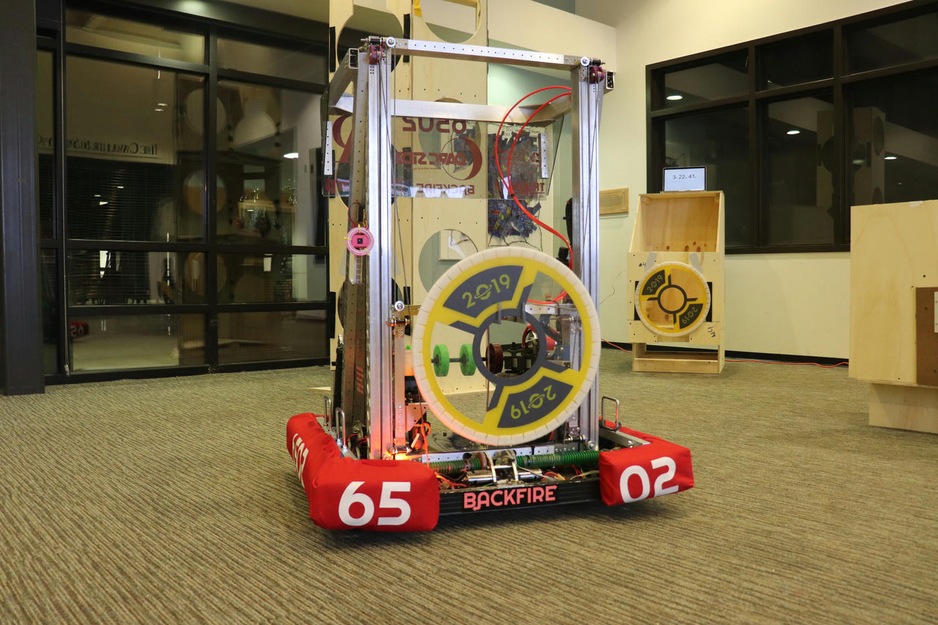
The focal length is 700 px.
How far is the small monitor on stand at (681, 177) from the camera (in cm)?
519.9
